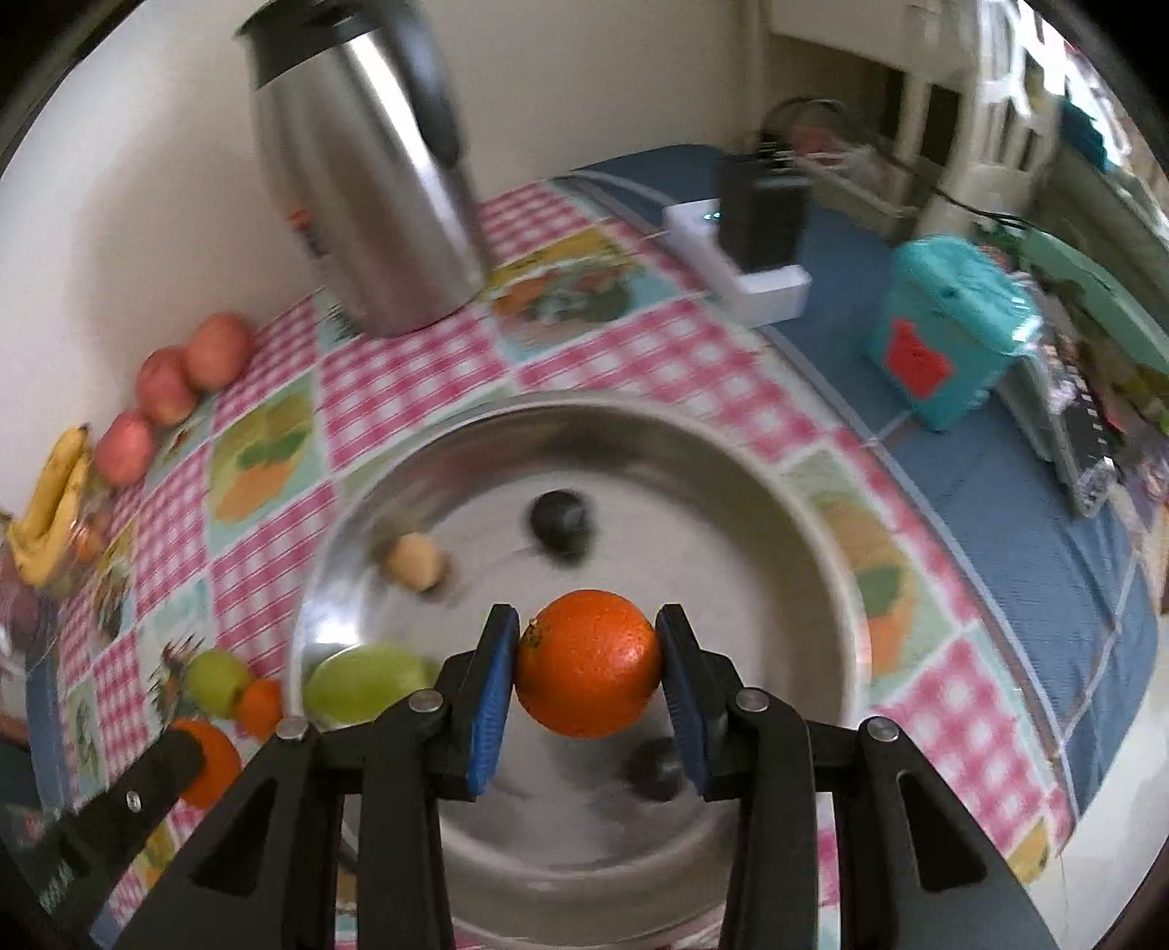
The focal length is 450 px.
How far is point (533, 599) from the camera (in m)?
0.194
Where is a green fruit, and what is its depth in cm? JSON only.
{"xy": [362, 684], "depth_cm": 15.1}
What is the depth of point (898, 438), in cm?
20.0
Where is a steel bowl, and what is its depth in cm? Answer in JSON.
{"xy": [743, 548], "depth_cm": 18.0}
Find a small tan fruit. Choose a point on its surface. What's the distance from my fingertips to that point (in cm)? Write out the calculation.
Where the fingertips would meet: pixel (586, 626), depth ≈ 12.9 cm
Small tan fruit: pixel (417, 561), depth ≈ 18.9 cm
Ahead = object depth - fingertip depth = 18.9 - 12.9 = 6.0 cm
Right of the fingertips ≈ -7.4 cm
Down from the fingertips ≈ -1.1 cm
Distance = √(ahead² + right² + down²) = √(6.0² + (-7.4)² + (-1.1)²) = 9.6 cm
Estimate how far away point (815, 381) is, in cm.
22.2
